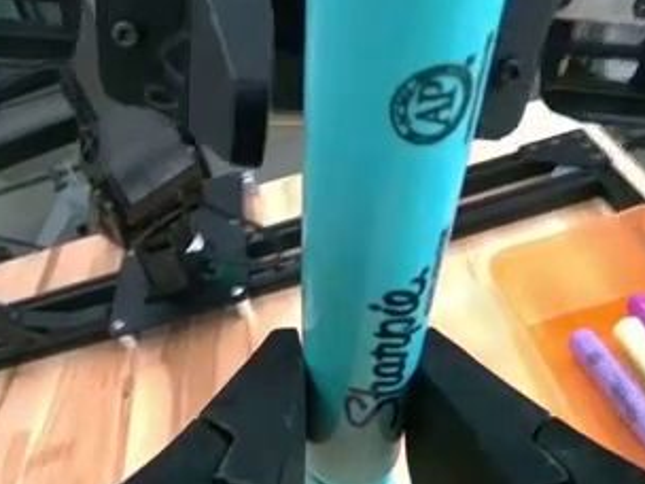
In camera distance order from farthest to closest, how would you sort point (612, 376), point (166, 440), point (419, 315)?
point (166, 440) → point (612, 376) → point (419, 315)

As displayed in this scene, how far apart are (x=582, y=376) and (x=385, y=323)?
40.4 centimetres

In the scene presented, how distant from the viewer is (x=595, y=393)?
0.431 meters

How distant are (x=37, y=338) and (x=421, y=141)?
60.4cm

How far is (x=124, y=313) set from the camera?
589mm

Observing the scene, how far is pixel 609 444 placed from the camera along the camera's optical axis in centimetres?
40.2

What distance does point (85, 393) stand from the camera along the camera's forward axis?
55.8 centimetres

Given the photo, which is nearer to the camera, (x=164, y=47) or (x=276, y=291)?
(x=164, y=47)

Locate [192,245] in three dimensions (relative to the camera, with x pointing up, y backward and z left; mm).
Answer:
(-3, -592, 114)

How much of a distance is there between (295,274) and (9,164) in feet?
1.898

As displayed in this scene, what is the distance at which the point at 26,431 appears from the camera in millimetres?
539

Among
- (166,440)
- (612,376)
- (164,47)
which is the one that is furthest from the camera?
(166,440)

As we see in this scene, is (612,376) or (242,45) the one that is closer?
(242,45)

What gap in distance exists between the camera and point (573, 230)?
18.20 inches

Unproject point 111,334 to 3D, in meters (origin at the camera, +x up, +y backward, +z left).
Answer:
(-0.081, -0.600, 0.187)

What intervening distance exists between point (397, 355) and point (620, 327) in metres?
0.406

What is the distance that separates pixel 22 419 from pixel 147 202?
0.209 m

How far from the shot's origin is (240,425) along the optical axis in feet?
0.237

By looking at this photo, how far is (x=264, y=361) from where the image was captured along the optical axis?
91 millimetres

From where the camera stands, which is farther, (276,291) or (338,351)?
(276,291)

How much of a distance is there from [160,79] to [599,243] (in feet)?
1.282

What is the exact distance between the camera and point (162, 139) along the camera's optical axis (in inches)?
20.79

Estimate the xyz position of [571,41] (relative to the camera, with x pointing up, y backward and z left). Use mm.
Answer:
(49, -169, -60)
